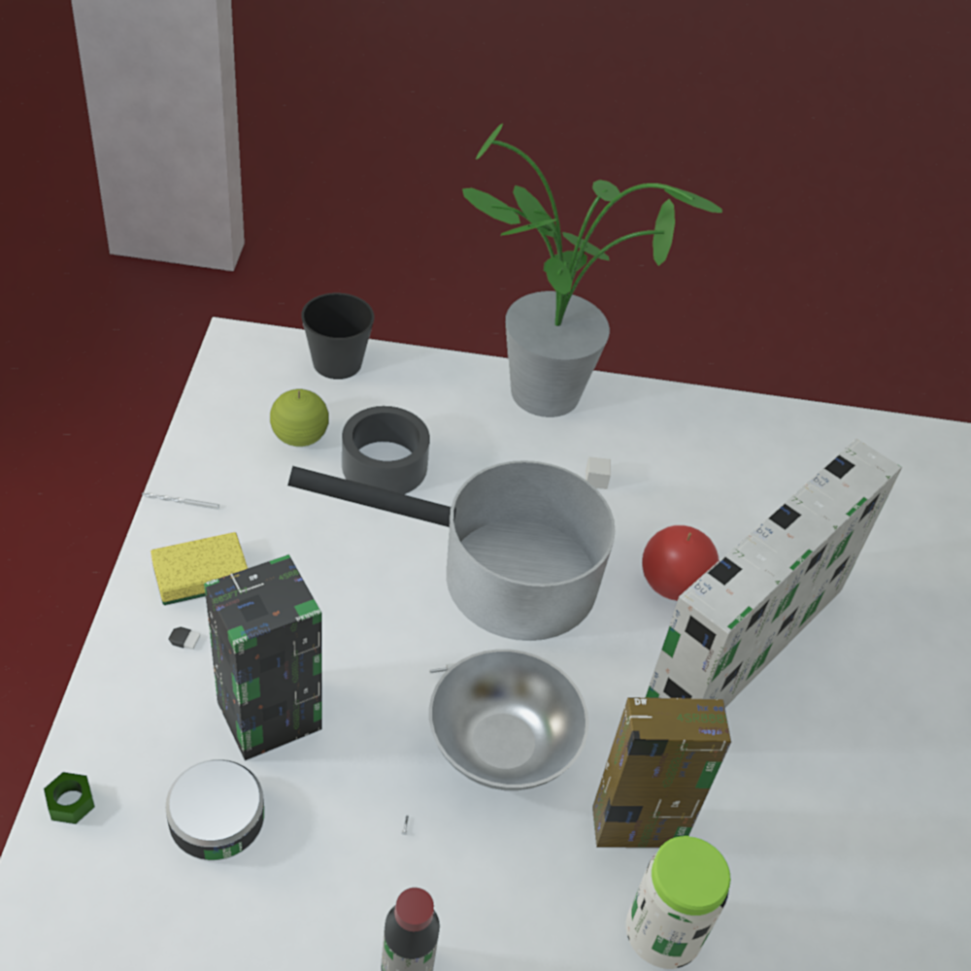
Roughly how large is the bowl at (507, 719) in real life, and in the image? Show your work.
Physical span: about 15.0 cm
Endpoints: (429, 719), (587, 719)
Apparent span = 587 - 429 = 158 px
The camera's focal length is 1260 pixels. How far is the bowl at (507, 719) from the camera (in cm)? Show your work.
Distance from the camera = focal length * physical span / apparent span = 1260 * 15.0 / 158 = 119.6 cm
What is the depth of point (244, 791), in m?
1.11
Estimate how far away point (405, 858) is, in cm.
112.4
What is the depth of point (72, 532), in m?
2.24
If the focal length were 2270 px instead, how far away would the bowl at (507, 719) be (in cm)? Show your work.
Distance from the camera = focal length * physical span / apparent span = 2270 * 15.0 / 158 = 215.5 cm
